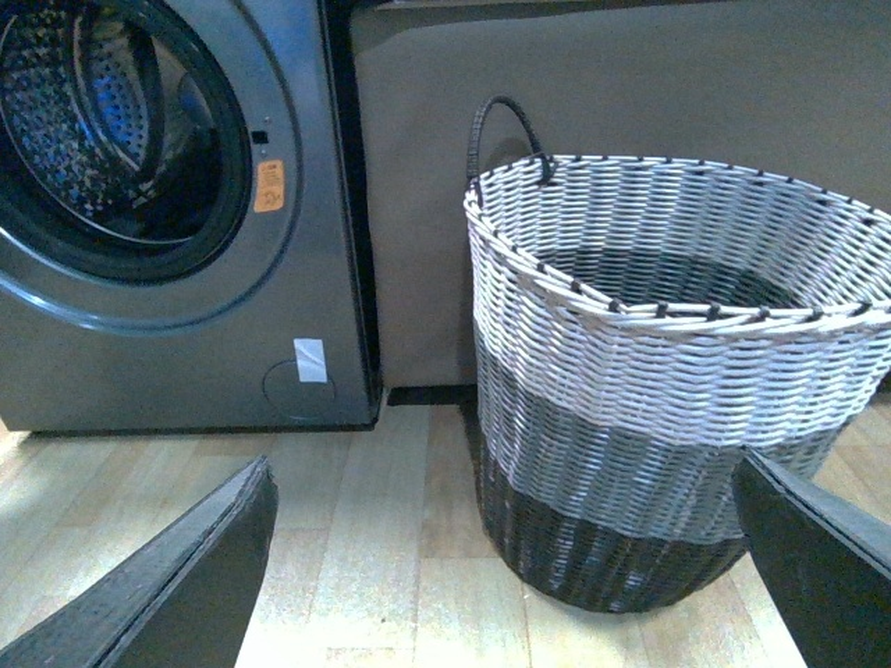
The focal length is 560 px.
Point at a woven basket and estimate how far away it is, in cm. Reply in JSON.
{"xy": [627, 390], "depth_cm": 43.9}
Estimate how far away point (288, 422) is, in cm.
91.0
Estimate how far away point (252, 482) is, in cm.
9.2
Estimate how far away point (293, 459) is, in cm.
86.0
